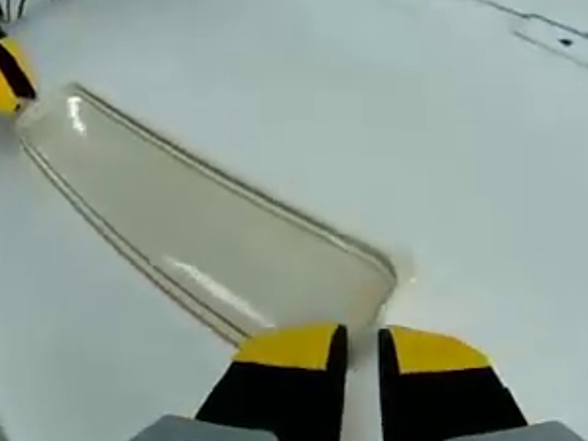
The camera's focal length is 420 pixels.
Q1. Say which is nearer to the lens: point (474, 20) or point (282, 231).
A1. point (282, 231)

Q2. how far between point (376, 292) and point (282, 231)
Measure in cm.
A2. 4.4

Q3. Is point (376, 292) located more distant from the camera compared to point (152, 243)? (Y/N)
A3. N.

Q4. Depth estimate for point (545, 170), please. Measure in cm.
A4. 16.6

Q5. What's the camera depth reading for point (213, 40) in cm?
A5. 26.9

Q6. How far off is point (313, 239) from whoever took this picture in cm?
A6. 16.0

